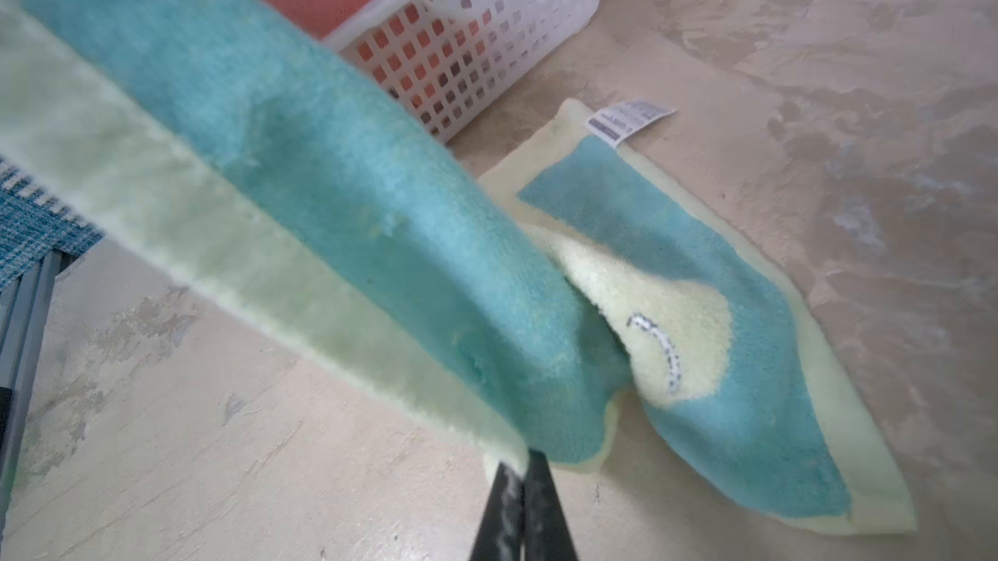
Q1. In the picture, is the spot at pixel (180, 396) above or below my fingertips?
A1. above

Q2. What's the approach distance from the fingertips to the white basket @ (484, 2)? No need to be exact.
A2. approximately 20 centimetres

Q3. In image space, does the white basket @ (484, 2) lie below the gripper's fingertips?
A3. no

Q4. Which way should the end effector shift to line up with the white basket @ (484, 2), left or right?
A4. left

